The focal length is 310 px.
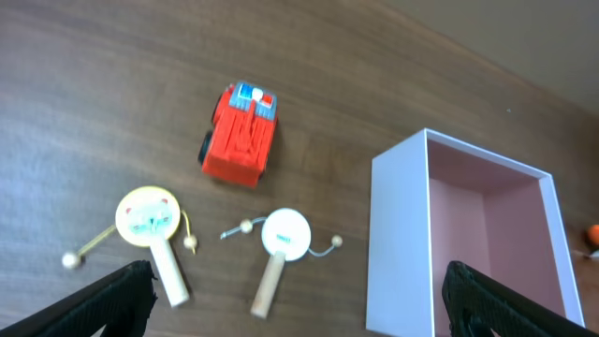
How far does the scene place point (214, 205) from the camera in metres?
0.29

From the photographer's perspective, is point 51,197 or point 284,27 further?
point 284,27

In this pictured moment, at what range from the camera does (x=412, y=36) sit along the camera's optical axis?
0.49 m

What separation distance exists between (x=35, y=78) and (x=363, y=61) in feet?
1.22

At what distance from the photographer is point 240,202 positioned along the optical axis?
30.0 centimetres

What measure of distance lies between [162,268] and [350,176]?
0.715 ft

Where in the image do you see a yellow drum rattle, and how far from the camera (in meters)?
[149,220], 0.256 meters

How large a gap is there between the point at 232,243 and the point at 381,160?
0.19 metres

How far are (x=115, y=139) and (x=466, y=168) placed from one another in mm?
383

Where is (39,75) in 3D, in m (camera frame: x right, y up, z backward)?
(-0.234, 0.084, -0.270)

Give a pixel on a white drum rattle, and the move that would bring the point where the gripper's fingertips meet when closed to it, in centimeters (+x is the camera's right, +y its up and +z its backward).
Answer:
(284, 233), offset (-1.5, -2.9, -20.1)

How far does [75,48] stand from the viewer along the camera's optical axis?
0.29 meters

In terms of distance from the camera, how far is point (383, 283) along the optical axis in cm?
29.8

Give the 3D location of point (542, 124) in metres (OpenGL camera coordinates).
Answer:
(0.451, 0.084, -0.559)

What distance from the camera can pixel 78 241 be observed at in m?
0.24

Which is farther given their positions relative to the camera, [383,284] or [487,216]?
[487,216]

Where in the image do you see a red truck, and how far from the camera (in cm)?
[241,134], 24.6 cm

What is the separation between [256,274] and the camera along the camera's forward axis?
0.28m

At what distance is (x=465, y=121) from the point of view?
47.6 centimetres

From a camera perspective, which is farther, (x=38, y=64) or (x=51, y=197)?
(x=38, y=64)
